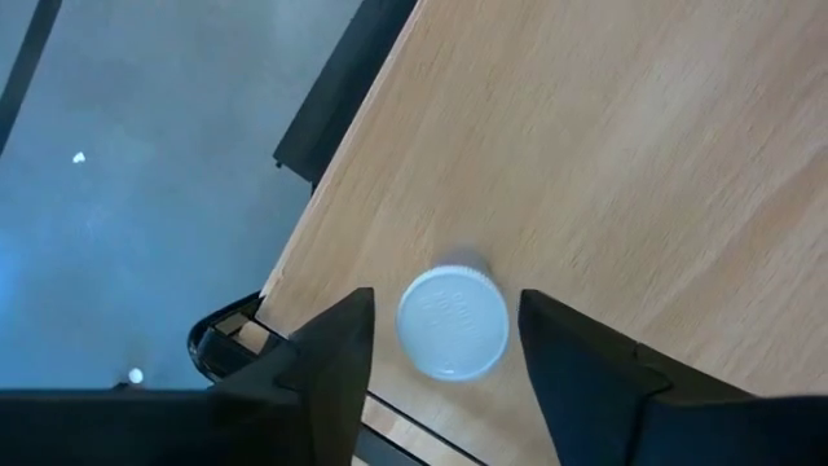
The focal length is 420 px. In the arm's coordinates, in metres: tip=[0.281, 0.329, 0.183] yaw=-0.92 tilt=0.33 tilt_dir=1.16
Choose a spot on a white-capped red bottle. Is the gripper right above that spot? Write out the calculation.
White-capped red bottle: pixel (452, 321)
Where the gripper would land: (455, 309)
Gap right in the picture ≈ 0.000 m
Gap up in the picture ≈ 0.001 m
Picture right, in the arm's axes = (cos(yaw), sin(yaw)) = (cos(-0.92), sin(-0.92)) = (0.606, -0.796)
Picture up, in the arm's axes = (-sin(yaw), cos(yaw)) = (0.796, 0.606)
Move = gap right × picture right + gap up × picture up = 0.000 × (0.606, -0.796) + 0.001 × (0.796, 0.606) = (0.001, 0.001) m
Target = tip + move = (0.281, 0.329) + (0.001, 0.001) = (0.282, 0.330) m
Length of the move = √(0.001² + 0.001²) = 0.001 m
Lined up (within 0.02 m)? 0.001 < 0.02, so yes
